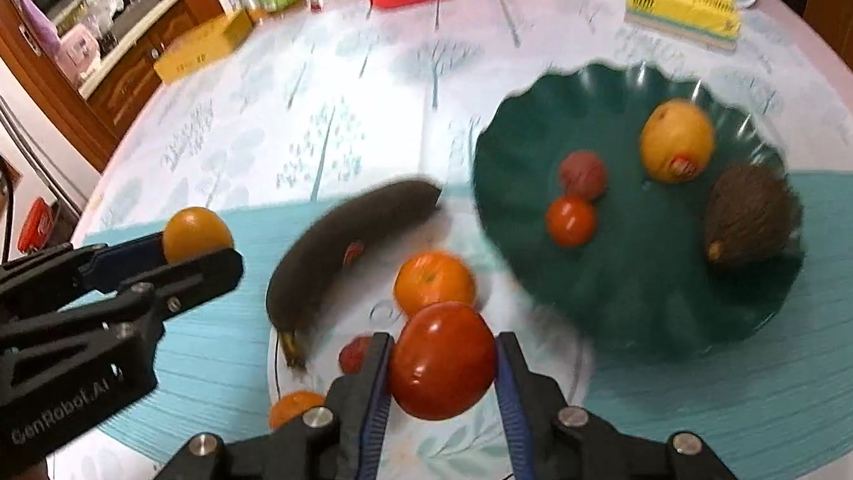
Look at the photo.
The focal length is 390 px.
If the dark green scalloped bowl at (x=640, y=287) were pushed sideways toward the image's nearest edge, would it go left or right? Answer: Right
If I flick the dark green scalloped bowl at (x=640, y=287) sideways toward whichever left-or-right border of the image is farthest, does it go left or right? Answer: Left
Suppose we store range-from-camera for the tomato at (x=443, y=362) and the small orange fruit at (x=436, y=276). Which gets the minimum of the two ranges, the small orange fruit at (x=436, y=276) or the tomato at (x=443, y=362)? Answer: The tomato
